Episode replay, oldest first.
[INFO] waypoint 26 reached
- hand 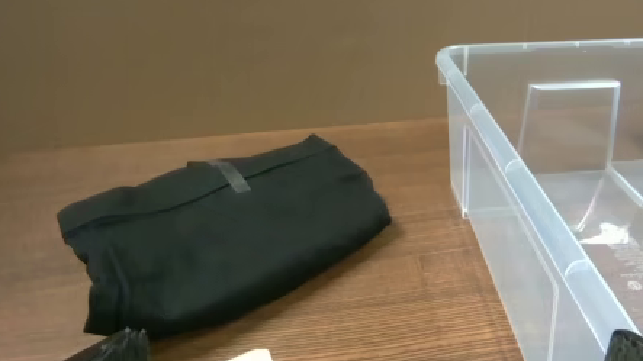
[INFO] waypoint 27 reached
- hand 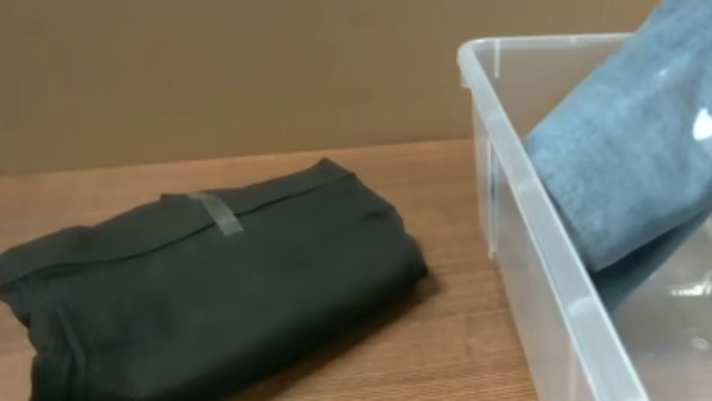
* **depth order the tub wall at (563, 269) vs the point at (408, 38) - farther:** The point at (408, 38)
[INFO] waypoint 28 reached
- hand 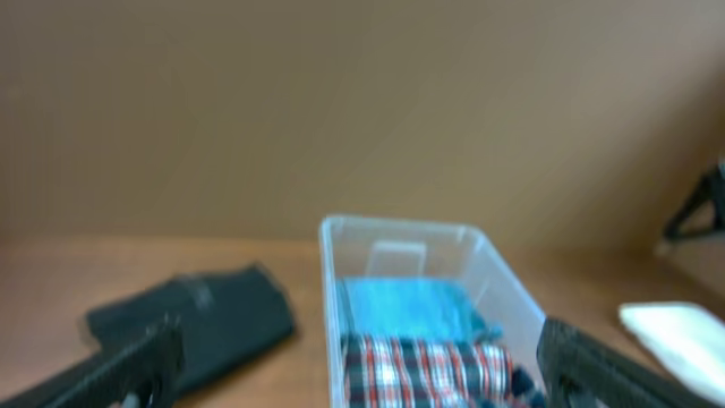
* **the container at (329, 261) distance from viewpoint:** 48.1 cm
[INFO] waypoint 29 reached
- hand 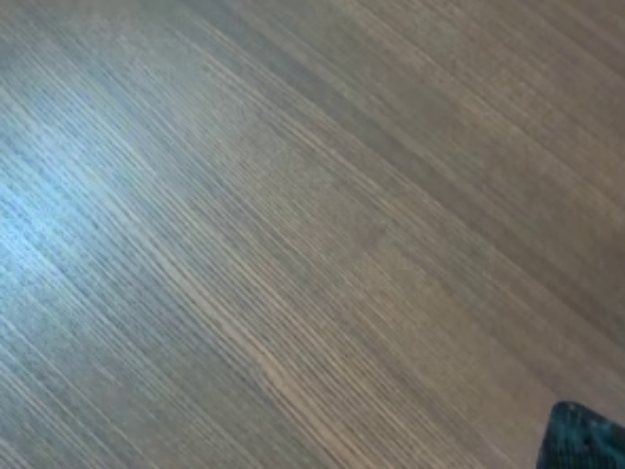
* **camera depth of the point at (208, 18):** 37.5 cm
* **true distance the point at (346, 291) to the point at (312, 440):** 7.2 cm
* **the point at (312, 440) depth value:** 32.1 cm
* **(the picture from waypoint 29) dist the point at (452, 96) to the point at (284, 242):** 13.2 cm
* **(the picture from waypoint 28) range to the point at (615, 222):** 89.8 cm
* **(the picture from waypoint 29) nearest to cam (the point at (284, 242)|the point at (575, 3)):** The point at (284, 242)
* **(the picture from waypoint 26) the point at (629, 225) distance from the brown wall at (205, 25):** 49.0 cm
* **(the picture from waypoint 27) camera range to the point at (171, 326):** 33.9 cm
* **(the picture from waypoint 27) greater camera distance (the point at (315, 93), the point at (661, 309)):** The point at (315, 93)
